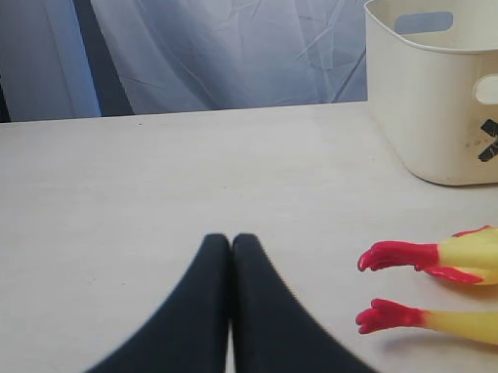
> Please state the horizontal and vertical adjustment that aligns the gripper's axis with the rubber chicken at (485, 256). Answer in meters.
Right 0.188 m and down 0.134 m
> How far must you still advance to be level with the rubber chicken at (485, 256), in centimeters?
20.4 cm
